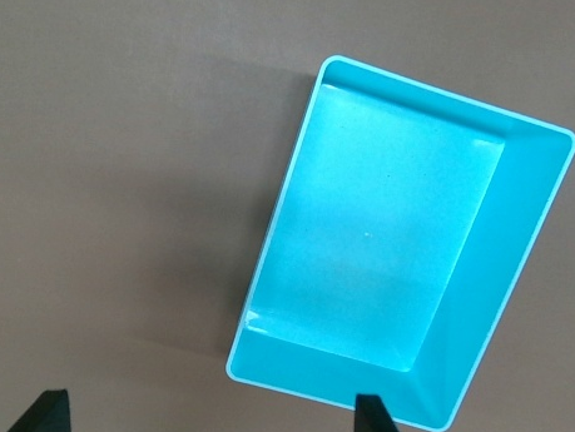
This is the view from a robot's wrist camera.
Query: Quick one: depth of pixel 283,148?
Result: Roughly 0.532 m.
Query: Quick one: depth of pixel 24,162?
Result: Roughly 0.510 m.
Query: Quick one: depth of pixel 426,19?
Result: Roughly 0.517 m.
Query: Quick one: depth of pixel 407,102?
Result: Roughly 0.517 m.
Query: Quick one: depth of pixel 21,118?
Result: Roughly 0.500 m.
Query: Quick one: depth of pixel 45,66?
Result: Roughly 0.492 m.
